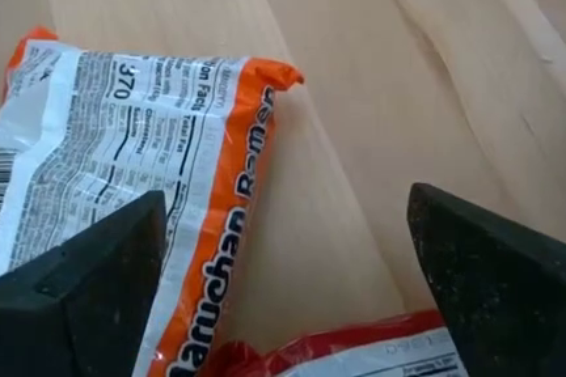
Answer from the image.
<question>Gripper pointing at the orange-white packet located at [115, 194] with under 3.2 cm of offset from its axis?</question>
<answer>No.</answer>
